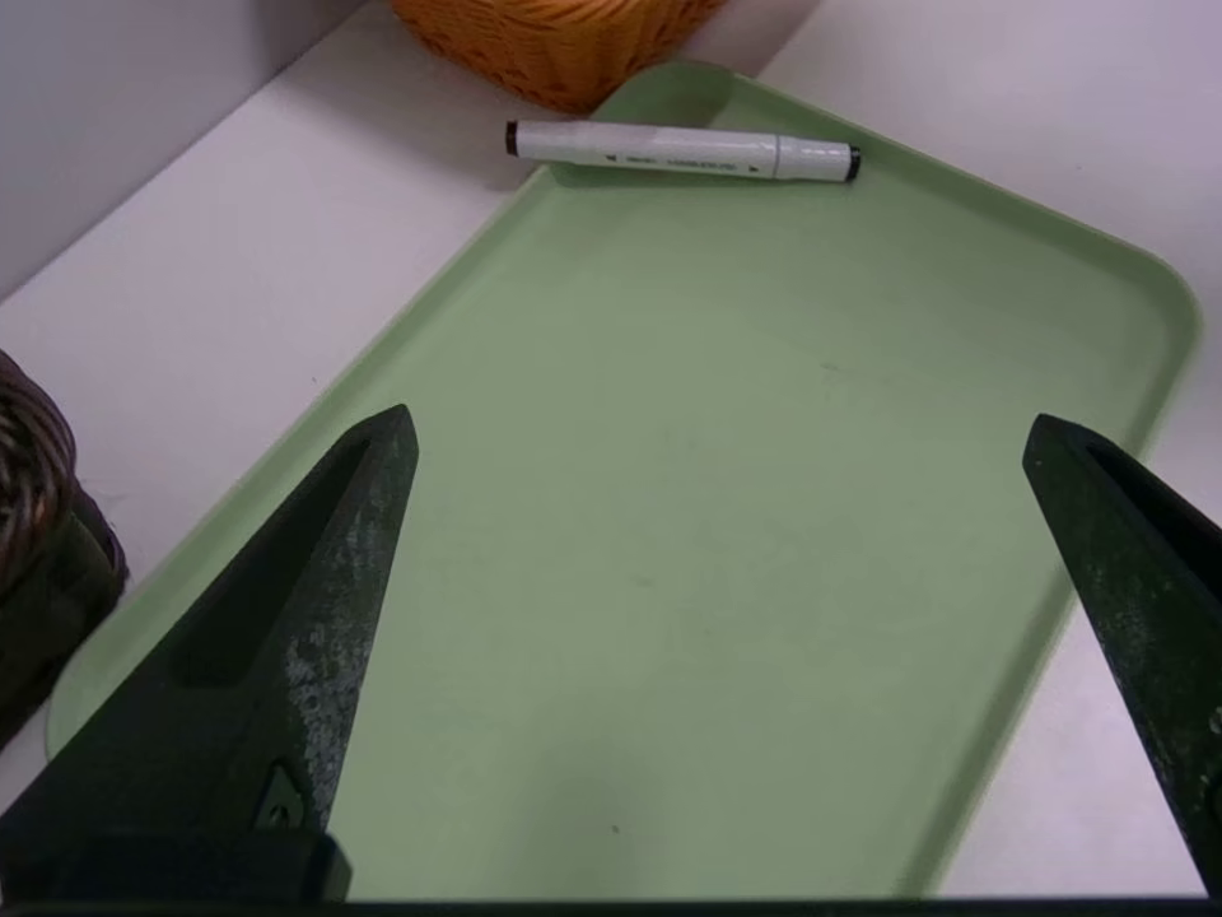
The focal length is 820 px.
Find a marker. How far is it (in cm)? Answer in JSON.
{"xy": [682, 150], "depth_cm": 34.6}
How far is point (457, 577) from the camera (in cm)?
29.1
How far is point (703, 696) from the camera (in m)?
0.269
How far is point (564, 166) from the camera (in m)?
0.368
